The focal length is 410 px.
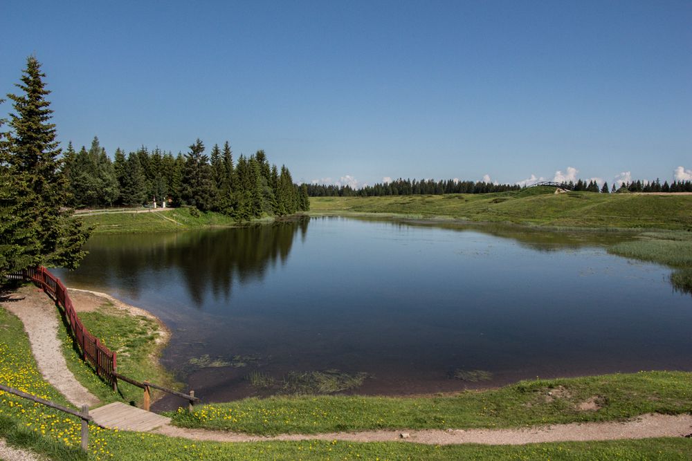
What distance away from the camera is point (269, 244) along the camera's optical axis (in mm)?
73000

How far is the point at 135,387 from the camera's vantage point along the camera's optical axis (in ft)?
62.6

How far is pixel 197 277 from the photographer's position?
144ft

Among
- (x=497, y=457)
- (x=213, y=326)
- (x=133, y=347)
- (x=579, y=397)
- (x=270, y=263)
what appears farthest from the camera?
(x=270, y=263)

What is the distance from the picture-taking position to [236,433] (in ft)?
47.0

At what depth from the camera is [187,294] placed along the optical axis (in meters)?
37.1

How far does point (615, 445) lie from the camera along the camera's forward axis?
43.1ft

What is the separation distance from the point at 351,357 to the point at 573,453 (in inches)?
539

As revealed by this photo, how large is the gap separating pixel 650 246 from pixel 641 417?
6654 centimetres

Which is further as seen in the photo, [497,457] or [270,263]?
[270,263]

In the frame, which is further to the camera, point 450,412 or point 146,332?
point 146,332

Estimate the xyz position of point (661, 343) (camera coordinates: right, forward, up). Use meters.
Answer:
(21.24, 27.34, -7.65)

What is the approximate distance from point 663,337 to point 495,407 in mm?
19832

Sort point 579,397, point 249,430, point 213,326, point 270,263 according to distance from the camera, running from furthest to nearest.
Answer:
point 270,263, point 213,326, point 579,397, point 249,430

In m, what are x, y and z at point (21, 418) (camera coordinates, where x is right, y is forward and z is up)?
(-9.69, 12.12, -5.62)

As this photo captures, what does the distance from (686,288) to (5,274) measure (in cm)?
5893

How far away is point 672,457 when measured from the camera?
1190cm

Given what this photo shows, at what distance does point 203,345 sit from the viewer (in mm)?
25641

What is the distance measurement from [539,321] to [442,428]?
20.8 metres

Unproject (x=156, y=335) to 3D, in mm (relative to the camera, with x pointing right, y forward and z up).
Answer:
(-12295, 26359, -6833)

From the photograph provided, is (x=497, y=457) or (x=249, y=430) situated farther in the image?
(x=249, y=430)

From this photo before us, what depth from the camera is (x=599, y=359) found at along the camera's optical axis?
2458 cm

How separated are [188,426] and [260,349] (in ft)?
34.7
